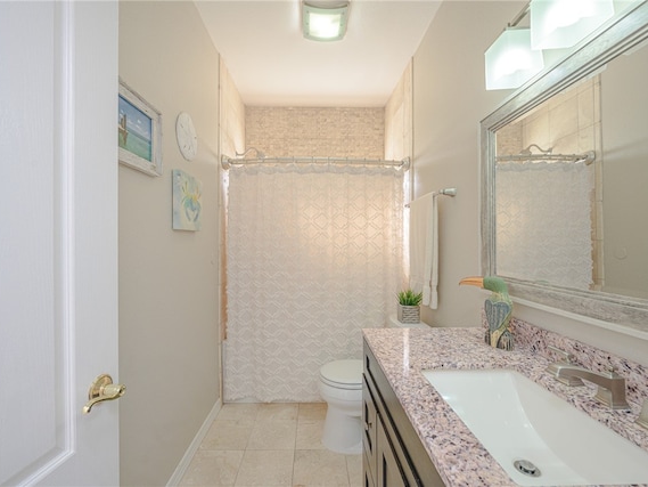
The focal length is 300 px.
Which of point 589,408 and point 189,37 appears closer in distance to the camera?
point 589,408

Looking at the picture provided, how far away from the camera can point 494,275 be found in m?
1.21

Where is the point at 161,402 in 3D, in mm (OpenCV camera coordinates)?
(-748, 725, 1329)

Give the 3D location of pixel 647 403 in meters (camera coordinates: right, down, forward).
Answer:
(0.62, 0.30, 0.60)

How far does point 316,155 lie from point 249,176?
3.14 feet

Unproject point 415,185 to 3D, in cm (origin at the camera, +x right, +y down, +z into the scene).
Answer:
(64, -41, 215)

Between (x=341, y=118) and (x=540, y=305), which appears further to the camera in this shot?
(x=341, y=118)

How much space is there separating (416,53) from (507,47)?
4.16 feet

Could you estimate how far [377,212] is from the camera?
2.31 meters

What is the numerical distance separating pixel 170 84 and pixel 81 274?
1233 millimetres

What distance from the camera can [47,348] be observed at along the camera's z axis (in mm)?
490

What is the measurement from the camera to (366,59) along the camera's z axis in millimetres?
2236

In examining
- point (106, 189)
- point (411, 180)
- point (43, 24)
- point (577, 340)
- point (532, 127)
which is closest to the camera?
point (43, 24)

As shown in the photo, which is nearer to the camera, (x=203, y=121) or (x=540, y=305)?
(x=540, y=305)

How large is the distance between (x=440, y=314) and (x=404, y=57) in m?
1.84

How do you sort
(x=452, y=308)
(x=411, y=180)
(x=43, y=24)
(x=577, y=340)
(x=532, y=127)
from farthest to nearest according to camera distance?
(x=411, y=180)
(x=452, y=308)
(x=532, y=127)
(x=577, y=340)
(x=43, y=24)

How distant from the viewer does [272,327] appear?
2257 millimetres

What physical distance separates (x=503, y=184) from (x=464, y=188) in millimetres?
301

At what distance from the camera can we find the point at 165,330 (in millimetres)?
1387

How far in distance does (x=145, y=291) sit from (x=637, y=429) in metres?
1.48

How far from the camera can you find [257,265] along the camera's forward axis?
2244mm

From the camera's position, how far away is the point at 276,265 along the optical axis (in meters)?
2.25

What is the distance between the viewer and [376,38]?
2.01 m
